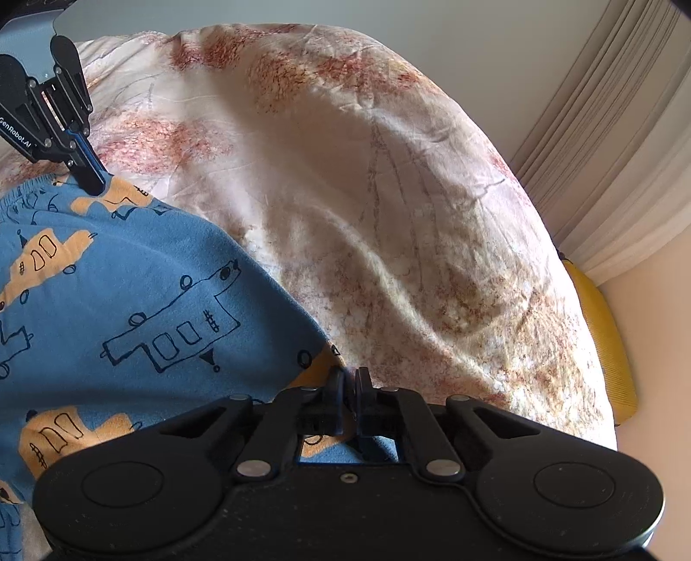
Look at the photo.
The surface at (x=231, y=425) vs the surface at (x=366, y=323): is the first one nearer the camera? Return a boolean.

true

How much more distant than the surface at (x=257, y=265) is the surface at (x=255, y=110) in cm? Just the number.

14.0

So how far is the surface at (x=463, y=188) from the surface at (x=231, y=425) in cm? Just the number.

20.0

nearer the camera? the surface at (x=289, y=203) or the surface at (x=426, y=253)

surface at (x=426, y=253)

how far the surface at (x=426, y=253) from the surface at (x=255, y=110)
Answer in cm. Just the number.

26.2

